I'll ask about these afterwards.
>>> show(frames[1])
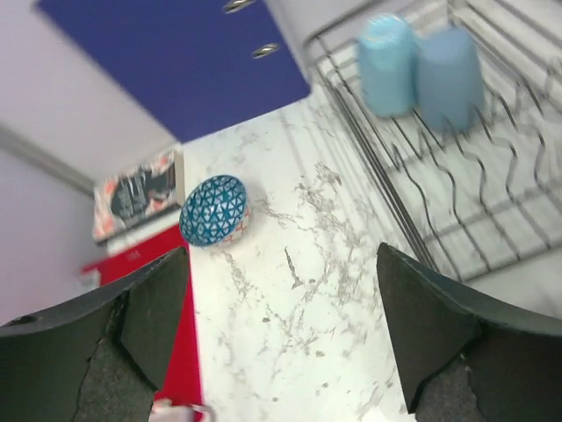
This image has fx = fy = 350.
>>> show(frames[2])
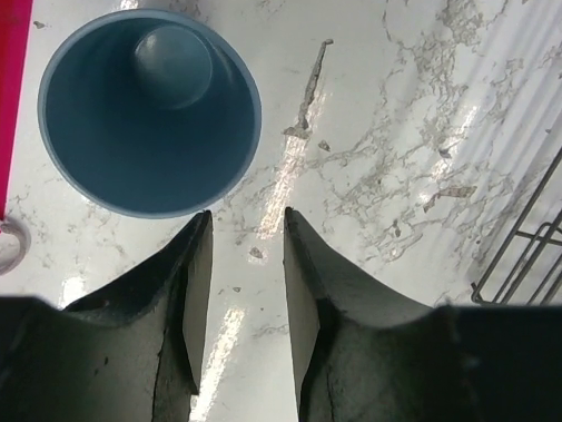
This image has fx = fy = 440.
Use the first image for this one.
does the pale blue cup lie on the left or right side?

right

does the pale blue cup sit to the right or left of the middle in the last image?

left

